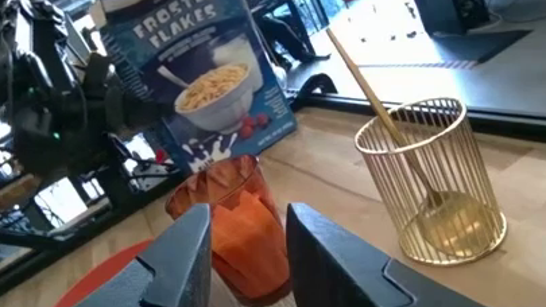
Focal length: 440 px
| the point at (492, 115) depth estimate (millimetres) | 534 |
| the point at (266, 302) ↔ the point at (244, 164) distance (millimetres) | 127 |
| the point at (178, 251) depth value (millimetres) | 76 |
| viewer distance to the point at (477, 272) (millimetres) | 357 |
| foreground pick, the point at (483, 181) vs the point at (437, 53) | point at (483, 181) |
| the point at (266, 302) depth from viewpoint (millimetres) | 401 |
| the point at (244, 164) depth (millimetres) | 400 |
